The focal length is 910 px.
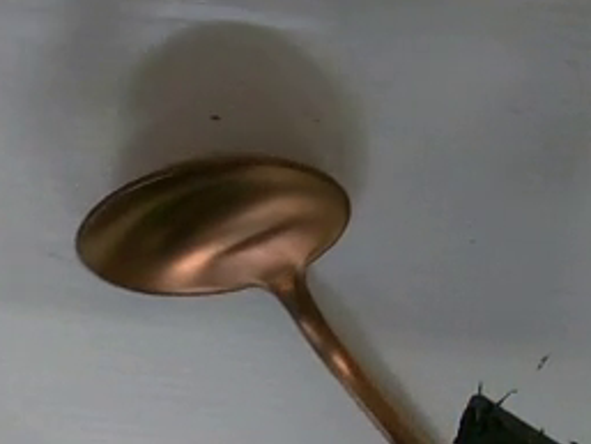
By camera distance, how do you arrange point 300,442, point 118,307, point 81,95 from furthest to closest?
point 300,442
point 118,307
point 81,95

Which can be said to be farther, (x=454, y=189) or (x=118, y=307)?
(x=118, y=307)

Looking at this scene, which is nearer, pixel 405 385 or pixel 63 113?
pixel 63 113

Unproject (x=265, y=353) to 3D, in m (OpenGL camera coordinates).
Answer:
(-0.007, -0.030, -0.202)

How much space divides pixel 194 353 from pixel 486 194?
0.246 ft

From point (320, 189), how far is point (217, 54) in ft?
0.094

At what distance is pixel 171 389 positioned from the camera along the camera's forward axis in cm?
21.2

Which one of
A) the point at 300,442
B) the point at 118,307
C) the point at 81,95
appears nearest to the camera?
the point at 81,95

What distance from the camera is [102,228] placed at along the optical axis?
14.9 cm

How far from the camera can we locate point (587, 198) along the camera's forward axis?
0.172m

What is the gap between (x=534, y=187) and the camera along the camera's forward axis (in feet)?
0.558

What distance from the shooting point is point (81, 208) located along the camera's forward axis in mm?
178

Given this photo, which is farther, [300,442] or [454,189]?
[300,442]

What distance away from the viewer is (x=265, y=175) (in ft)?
0.482

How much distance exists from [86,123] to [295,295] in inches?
2.14

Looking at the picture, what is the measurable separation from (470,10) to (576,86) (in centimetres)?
2.3

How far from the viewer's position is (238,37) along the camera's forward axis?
154 mm

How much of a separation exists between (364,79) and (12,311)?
9.6 cm

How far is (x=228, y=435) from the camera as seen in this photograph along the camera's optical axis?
0.222m

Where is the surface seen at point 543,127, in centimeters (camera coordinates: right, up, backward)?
(4.3, 1.6, -16.2)

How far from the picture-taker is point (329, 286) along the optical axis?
189 mm

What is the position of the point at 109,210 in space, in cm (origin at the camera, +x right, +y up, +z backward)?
(-3.0, 0.2, -14.6)

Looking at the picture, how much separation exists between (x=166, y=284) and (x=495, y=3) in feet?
0.240
